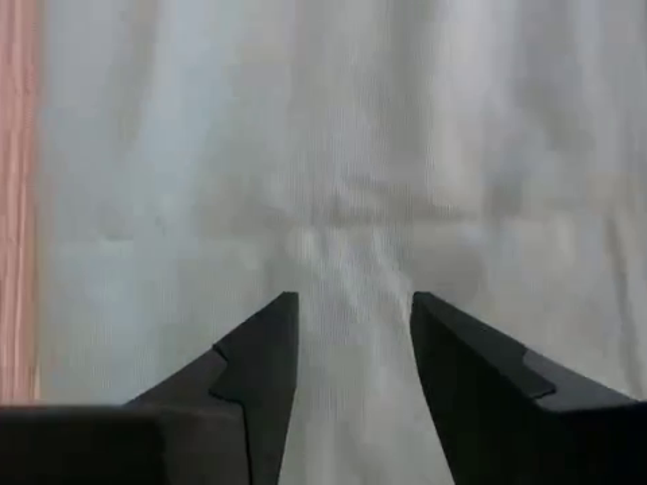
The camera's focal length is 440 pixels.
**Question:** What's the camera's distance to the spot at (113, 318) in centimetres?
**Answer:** It's roughly 15.7 cm from the lens.

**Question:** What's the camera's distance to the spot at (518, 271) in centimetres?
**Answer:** It's 14.8 cm away.

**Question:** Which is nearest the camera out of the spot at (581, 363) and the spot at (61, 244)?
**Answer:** The spot at (581, 363), I think.

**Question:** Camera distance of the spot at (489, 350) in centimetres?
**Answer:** It's 7.4 cm away.

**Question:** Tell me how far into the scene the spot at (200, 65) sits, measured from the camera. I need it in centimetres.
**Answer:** 16.9 cm or so.

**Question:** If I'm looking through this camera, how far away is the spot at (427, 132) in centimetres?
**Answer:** 15.8 cm or so.

